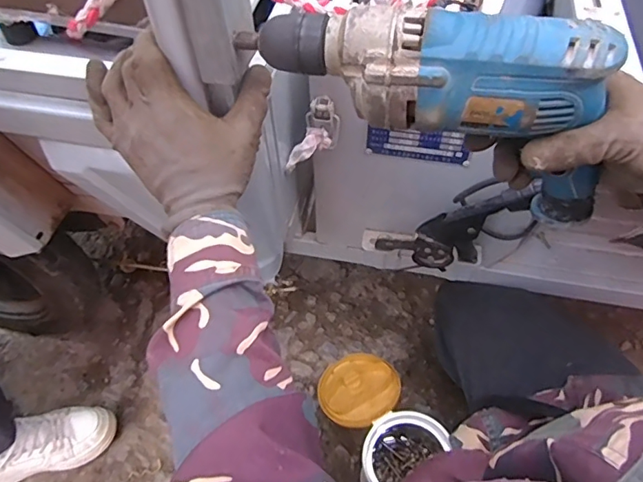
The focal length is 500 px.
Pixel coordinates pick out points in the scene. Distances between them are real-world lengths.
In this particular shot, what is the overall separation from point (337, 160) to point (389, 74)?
351 millimetres

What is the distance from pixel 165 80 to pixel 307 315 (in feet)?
2.185

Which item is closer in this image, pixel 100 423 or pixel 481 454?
pixel 481 454

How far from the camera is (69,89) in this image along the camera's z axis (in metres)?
0.428

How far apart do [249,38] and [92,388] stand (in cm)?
76.1

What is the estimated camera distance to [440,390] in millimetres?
885

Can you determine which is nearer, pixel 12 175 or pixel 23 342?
pixel 12 175

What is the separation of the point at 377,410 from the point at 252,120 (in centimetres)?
49.0

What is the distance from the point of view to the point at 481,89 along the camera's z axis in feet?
1.021

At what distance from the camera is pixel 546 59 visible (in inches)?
11.55

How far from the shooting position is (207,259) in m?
0.372

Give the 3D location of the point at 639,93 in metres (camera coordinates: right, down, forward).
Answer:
(0.209, -0.097, 0.324)

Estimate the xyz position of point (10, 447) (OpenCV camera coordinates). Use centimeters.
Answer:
(-46.2, 30.8, 75.5)

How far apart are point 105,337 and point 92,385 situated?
9.1 centimetres

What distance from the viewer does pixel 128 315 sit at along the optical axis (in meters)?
0.987

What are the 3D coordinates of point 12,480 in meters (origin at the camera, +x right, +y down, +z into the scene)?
(-0.478, 0.372, 0.784)

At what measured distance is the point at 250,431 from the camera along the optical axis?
1.009 feet

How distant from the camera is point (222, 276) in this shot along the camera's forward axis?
0.366 metres

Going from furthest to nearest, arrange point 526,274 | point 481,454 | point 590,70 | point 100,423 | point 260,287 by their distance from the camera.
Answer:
point 100,423 → point 526,274 → point 481,454 → point 260,287 → point 590,70

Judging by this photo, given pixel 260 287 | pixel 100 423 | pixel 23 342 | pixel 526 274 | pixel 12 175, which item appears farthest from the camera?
pixel 23 342

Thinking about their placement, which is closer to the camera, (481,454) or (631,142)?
(631,142)

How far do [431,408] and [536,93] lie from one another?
68.0 centimetres

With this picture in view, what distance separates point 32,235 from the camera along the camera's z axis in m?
0.650
